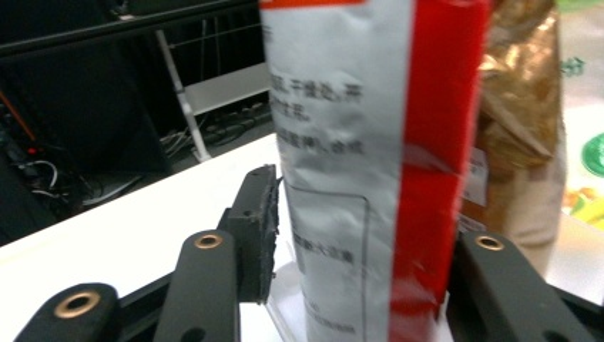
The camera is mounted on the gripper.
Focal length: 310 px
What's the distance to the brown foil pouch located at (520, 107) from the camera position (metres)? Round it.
0.09
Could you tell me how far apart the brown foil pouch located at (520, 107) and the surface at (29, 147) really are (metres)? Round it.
1.73
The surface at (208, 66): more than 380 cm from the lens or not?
no
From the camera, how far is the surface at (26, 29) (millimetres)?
1097
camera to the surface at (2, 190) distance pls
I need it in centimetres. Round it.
91
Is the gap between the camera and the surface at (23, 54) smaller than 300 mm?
no
